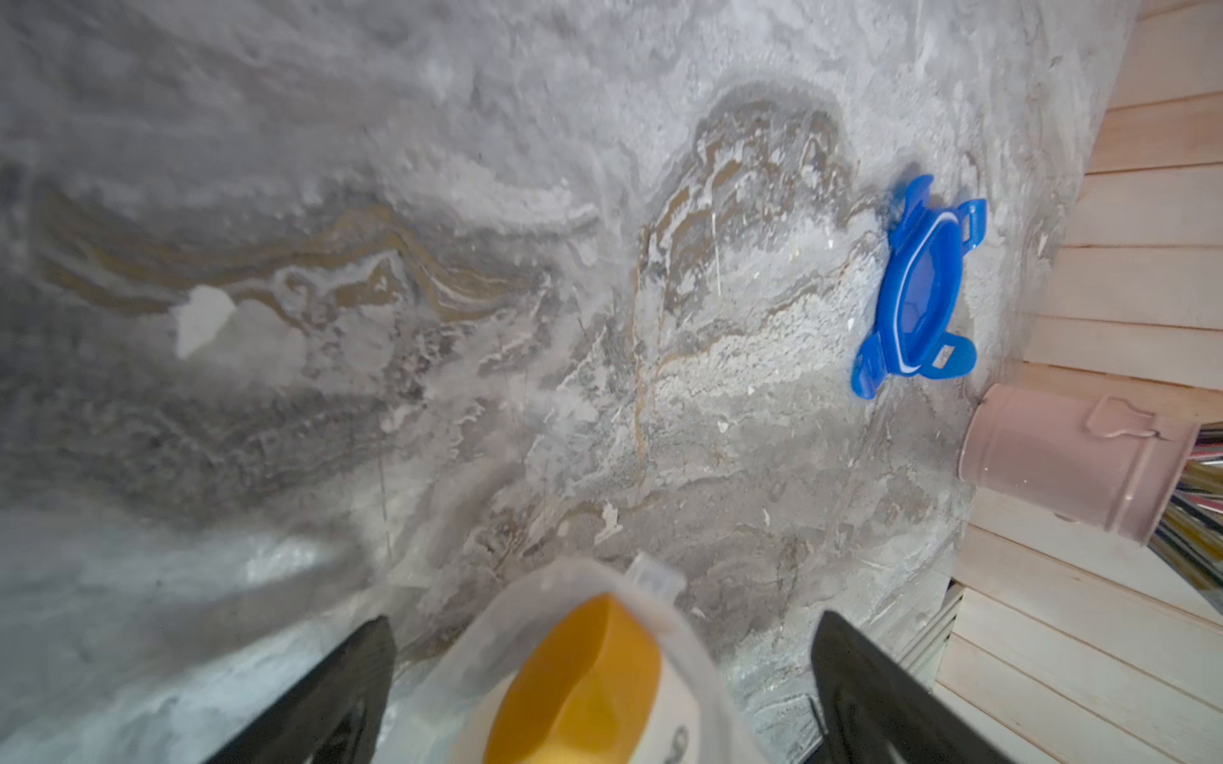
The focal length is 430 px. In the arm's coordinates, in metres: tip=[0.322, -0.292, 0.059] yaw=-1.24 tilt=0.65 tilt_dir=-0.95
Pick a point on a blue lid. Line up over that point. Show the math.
Blue lid: pixel (915, 242)
Where the gripper would land: (517, 536)
Gap right in the image ≈ 0.210 m
Gap up in the image ≈ 0.079 m
Image right, in the arm's axes = (cos(yaw), sin(yaw)) = (cos(-1.24), sin(-1.24)) = (0.325, -0.946)
Image up, in the arm's axes = (-sin(yaw), cos(yaw)) = (0.946, 0.325)
Move = gap right · image right + gap up · image up = 0.210 · (0.325, -0.946) + 0.079 · (0.946, 0.325) = (0.143, -0.173) m
Target = tip + move = (0.322, -0.292) + (0.143, -0.173) = (0.465, -0.465) m
Length of the move = √(0.143² + (-0.173)²) = 0.224 m
Already lined up (within 0.02 m)? 0.224 ≥ 0.02, so no
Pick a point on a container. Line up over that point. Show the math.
Container: pixel (1089, 459)
Where the gripper would land: (517, 536)
Gap right in the image ≈ 0.412 m
Gap up in the image ≈ -0.062 m, ignoring height (the point only appears above the landing spot because of the viewpoint)
Image right, in the arm's axes = (cos(yaw), sin(yaw)) = (cos(-1.24), sin(-1.24)) = (0.325, -0.946)
Image up, in the arm's axes = (-sin(yaw), cos(yaw)) = (0.946, 0.325)
Move = gap right · image right + gap up · image up = 0.412 · (0.325, -0.946) + (-0.062) · (0.946, 0.325) = (0.075, -0.410) m
Target = tip + move = (0.322, -0.292) + (0.075, -0.410) = (0.397, -0.702) m
Length of the move = √(0.075² + (-0.410)²) = 0.417 m
Already lined up (within 0.02 m)? 0.417 ≥ 0.02, so no
